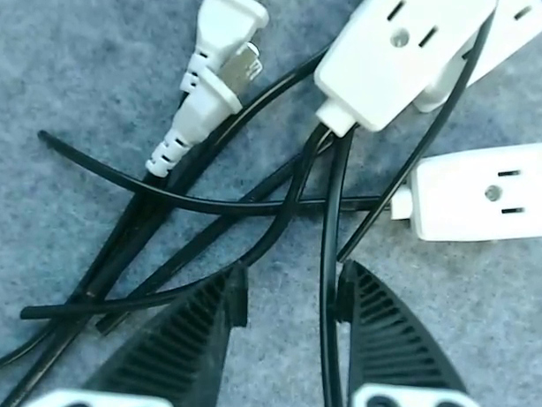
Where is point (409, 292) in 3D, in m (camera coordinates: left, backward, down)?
(-0.050, -0.144, 0.032)

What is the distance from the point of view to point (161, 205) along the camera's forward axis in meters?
0.137

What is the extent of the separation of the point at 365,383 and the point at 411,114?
0.331 ft

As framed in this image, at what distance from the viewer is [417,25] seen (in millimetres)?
112

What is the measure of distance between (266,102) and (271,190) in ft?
0.101

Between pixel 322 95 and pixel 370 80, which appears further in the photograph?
pixel 322 95

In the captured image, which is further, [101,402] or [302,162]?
[302,162]

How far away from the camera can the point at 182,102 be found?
142mm

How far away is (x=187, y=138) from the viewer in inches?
5.13

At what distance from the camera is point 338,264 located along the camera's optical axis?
14.3 cm

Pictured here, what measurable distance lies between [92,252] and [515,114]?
0.161 m

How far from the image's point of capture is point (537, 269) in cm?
14.6

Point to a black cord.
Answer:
[329,345]

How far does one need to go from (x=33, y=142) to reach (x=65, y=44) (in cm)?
3.6

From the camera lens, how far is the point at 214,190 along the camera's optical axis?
0.467 ft

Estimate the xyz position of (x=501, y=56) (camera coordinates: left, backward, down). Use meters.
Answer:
(-0.076, -0.131, -0.049)

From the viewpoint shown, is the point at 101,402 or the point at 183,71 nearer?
the point at 101,402

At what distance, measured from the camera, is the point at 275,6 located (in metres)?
0.146
